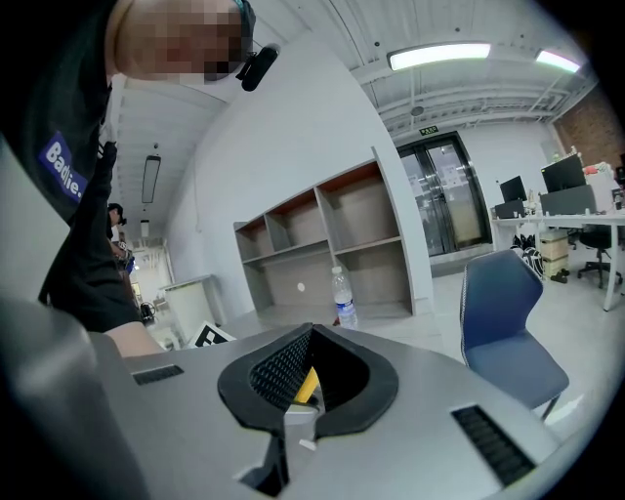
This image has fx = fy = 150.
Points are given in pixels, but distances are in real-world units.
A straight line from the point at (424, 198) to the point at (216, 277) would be 373.6 cm long.
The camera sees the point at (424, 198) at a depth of 251.0 cm.
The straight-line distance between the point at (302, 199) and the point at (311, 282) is 43.6 cm.
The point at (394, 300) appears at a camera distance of 57.6 cm.
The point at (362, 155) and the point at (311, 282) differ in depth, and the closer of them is the point at (362, 155).
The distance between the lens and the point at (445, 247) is 241.6 cm.
